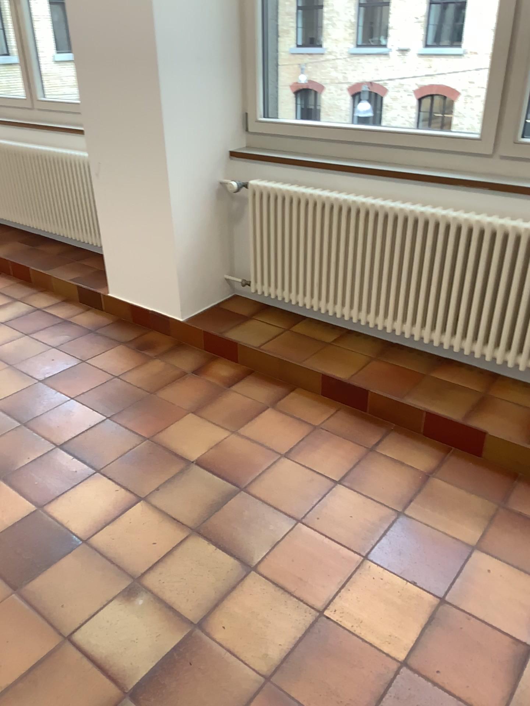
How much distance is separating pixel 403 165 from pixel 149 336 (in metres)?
1.60

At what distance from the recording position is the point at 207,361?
3.00m

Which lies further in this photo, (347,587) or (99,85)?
(99,85)

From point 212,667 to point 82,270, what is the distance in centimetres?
293

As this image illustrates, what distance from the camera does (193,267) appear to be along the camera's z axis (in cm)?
311

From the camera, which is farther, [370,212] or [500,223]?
[370,212]

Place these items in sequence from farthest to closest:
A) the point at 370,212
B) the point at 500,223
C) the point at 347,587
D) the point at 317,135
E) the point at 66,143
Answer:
the point at 66,143 → the point at 317,135 → the point at 370,212 → the point at 500,223 → the point at 347,587

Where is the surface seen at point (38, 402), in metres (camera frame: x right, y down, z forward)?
(-1.02, 0.26, 2.65)

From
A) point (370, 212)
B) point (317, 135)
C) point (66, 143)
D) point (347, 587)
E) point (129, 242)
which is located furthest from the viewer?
point (66, 143)

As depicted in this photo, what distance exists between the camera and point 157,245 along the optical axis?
301 centimetres

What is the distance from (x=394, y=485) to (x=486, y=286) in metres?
0.89

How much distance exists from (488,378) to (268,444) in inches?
40.1

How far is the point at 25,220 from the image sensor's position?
4418 millimetres

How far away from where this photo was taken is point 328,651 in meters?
1.56

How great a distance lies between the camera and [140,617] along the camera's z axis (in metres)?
1.66

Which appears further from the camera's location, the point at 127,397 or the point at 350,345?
the point at 350,345

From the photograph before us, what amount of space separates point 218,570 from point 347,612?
0.41 m

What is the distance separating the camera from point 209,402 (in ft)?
8.69

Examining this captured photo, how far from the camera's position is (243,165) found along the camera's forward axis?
3.04 metres

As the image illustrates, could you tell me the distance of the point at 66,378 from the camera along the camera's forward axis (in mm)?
2850

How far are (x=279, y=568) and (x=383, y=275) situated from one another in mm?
1419

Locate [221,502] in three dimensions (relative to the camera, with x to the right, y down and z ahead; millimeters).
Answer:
(-153, 556, 2074)

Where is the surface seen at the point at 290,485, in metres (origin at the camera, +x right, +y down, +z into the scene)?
(0.10, 0.52, 2.15)
